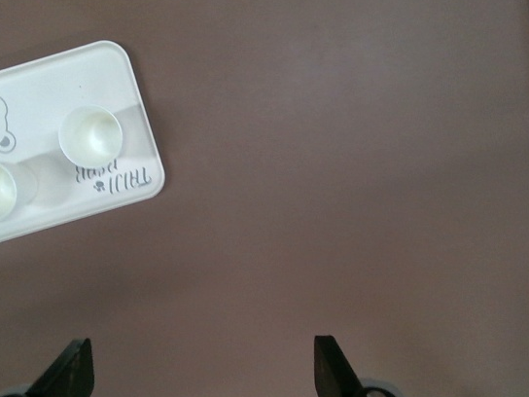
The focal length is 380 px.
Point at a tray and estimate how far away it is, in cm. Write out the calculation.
Position in the image: (16, 107)
Endpoints: (15, 66), (61, 223)
Apparent span = sqrt((61 - 15)^2 + (223 - 66)^2) = 164 px
True span ≈ 22.4 cm
Distance from the camera = focal length * true span / apparent span = 380 * 22.4 / 164 = 51.9 cm
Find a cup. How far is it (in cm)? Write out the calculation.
Position in the image: (88, 132)
Endpoints: (73, 111), (108, 163)
Apparent span = sqrt((108 - 73)^2 + (163 - 111)^2) = 63 px
True span ≈ 8.2 cm
Distance from the camera = focal length * true span / apparent span = 380 * 8.2 / 63 = 49.5 cm
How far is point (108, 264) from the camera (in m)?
0.561
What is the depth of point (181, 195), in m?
0.548
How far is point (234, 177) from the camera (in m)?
0.546
